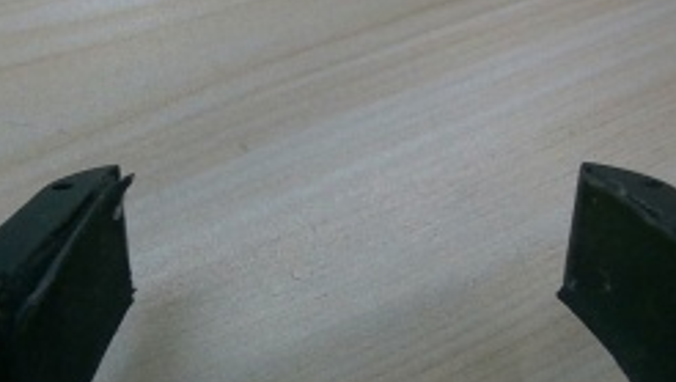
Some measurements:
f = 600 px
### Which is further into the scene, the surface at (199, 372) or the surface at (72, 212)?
The surface at (199, 372)

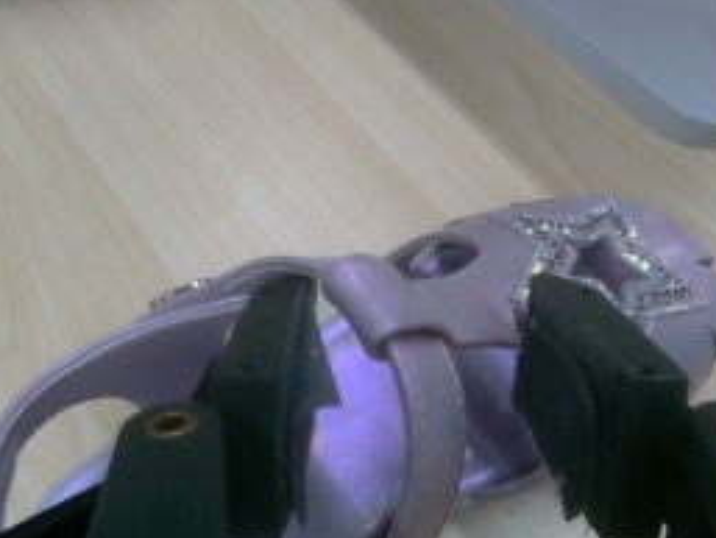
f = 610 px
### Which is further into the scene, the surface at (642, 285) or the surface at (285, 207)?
The surface at (285, 207)

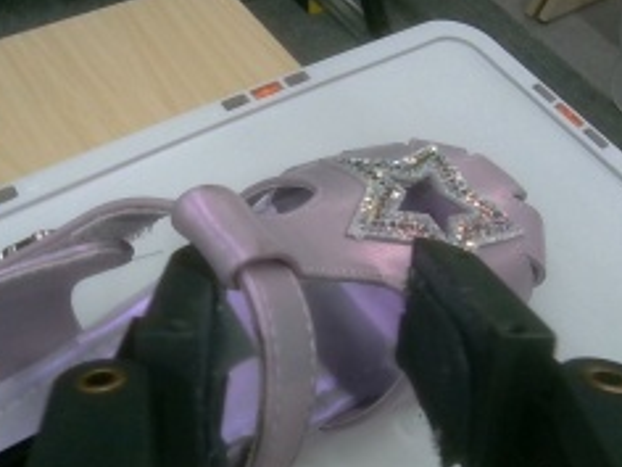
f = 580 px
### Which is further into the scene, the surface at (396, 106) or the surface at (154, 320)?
The surface at (396, 106)

